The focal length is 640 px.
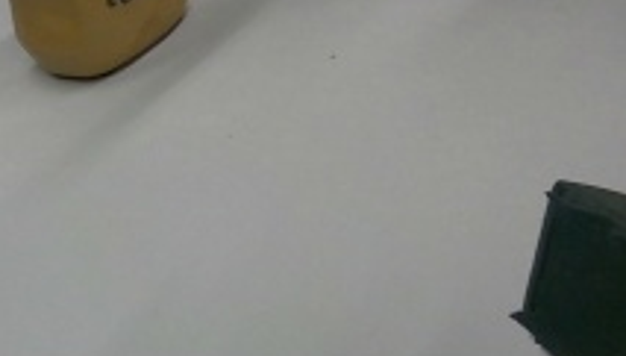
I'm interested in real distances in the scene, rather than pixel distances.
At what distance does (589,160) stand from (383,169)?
0.194 feet

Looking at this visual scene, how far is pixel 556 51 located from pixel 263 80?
107mm

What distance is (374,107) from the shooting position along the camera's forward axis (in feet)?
0.792

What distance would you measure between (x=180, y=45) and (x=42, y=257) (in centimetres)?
13.1

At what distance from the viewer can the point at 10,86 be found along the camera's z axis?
29.1 centimetres

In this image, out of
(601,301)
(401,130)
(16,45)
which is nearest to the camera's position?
(601,301)

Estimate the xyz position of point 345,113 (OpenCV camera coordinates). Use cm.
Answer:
(1.1, -2.3, 24.1)

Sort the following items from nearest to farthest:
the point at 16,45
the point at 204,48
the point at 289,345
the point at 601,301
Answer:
the point at 601,301 → the point at 289,345 → the point at 204,48 → the point at 16,45

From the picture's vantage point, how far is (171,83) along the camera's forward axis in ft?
0.890

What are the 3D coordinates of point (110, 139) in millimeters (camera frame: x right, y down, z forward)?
(-81, -16, 246)

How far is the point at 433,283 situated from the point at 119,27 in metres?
0.176

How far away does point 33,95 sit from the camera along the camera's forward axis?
0.921ft

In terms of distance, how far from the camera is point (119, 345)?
172 mm

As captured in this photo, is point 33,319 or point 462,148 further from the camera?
point 462,148

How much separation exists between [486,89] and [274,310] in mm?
116

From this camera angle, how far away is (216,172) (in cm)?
22.4

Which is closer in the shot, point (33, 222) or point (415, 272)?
point (415, 272)

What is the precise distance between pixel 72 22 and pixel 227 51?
0.068m

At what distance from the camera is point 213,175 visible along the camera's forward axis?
0.223 m

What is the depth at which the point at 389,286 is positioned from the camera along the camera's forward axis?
0.180 meters

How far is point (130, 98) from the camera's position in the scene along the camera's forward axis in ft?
0.874

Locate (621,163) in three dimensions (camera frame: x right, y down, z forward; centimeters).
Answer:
(8.8, -0.4, 20.6)

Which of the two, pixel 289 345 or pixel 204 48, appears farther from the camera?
pixel 204 48
